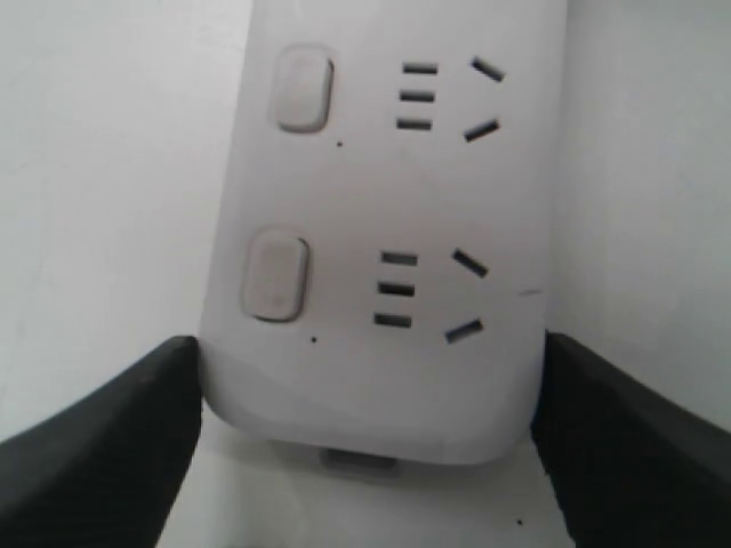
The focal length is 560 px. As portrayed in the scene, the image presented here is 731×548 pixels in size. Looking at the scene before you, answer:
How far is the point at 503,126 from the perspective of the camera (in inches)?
4.56

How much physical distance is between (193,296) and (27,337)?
0.046 metres

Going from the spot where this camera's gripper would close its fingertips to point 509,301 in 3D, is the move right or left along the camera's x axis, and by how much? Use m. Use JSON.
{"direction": "right", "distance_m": 0.026}

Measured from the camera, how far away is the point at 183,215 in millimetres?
155

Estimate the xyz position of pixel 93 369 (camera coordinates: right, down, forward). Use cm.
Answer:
(-7.1, 3.2, 14.9)

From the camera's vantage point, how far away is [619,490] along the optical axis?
0.063 metres

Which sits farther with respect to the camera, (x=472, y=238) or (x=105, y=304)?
(x=105, y=304)

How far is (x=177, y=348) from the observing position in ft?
0.345

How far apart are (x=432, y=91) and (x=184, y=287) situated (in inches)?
3.24

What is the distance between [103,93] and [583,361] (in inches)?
5.78

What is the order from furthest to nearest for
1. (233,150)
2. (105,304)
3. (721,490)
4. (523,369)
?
1. (105,304)
2. (233,150)
3. (523,369)
4. (721,490)

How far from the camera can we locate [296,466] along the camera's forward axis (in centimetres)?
13.7

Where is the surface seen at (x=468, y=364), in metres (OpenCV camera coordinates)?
(0.020, 0.022, 0.106)

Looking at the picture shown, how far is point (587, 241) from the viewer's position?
5.60 inches

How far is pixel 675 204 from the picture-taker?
0.142 metres

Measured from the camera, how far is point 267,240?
0.115m

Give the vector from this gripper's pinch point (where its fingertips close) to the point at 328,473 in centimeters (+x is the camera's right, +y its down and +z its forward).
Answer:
(-1.0, 2.2, 1.6)

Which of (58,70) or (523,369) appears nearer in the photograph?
(523,369)

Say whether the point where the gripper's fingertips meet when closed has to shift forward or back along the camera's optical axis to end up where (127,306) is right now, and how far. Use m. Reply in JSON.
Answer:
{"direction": "forward", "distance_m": 0.032}

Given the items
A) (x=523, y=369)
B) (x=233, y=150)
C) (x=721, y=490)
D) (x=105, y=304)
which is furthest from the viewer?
(x=105, y=304)

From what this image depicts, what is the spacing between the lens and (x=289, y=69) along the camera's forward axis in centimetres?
12.4

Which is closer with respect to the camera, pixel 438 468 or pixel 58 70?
pixel 438 468

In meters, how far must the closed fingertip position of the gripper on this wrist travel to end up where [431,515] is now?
0.036

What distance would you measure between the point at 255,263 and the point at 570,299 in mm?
78

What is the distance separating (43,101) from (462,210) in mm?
131

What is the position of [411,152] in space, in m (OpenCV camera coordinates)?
(0.010, -0.020, 0.116)
